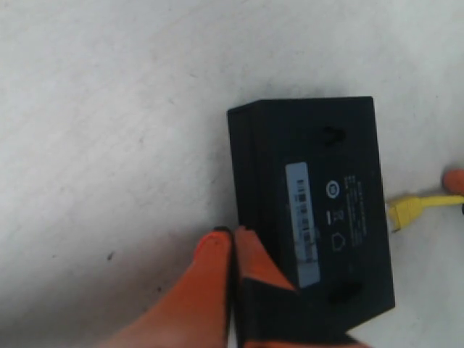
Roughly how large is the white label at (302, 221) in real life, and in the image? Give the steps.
Physical size ≈ 4.1 cm
Edge pixels: (296, 163), (309, 285)
Size in the image = √((309 - 296)² + (285 - 163)²) = 123 px
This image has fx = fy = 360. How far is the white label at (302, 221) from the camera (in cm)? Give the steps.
Depth = focal length × physical size / size in the image = 360 × 4.1 / 123 = 12.0 cm
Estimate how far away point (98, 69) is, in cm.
11.2
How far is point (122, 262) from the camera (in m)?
0.11
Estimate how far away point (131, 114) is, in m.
0.12
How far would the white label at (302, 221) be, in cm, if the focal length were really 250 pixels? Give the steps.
Depth = focal length × physical size / size in the image = 250 × 4.1 / 123 = 8.3 cm
